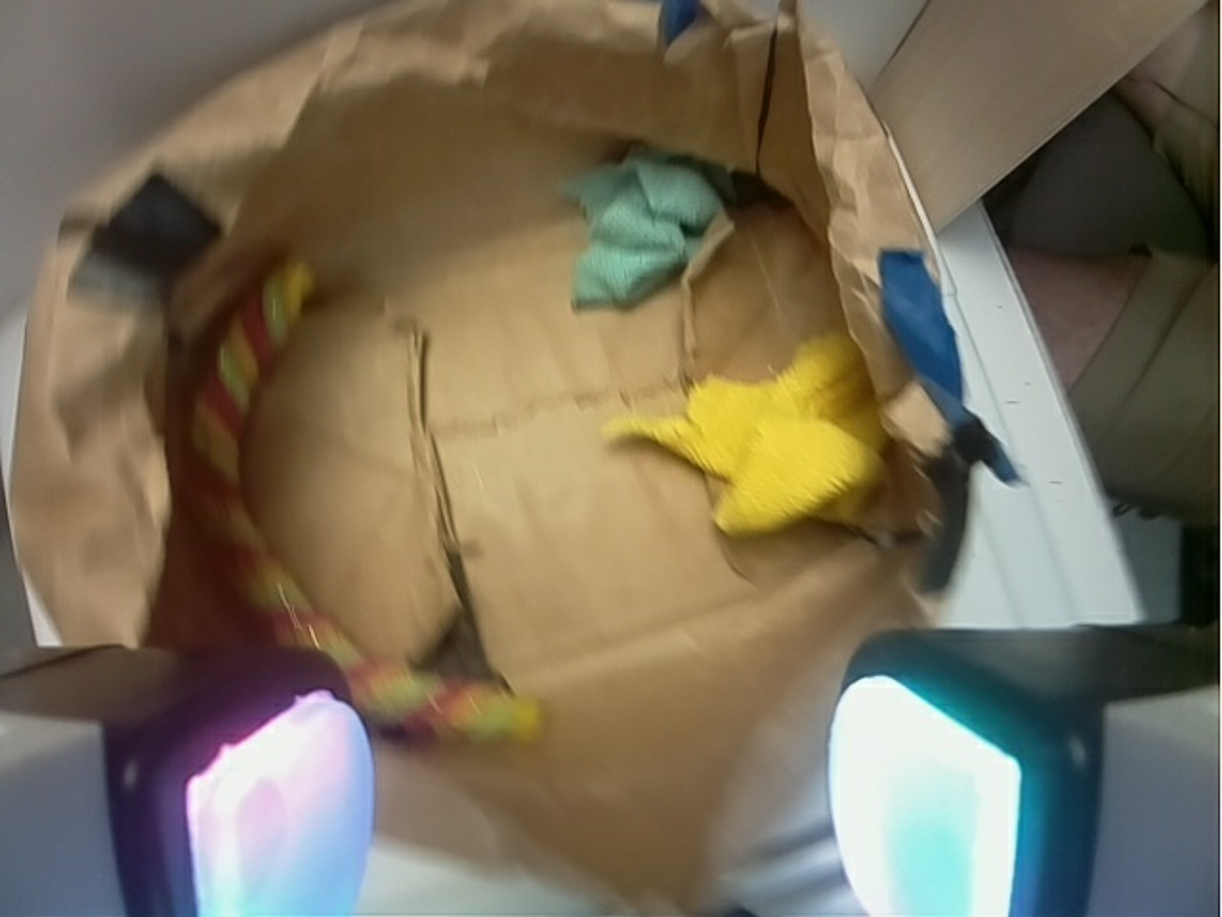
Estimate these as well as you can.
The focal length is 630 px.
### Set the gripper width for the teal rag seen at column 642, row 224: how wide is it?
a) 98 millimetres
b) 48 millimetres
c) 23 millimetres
b)

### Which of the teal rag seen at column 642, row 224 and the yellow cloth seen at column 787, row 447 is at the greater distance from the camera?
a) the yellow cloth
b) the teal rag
b)

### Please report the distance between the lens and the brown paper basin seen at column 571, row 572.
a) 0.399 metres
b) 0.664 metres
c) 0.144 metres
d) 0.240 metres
d)

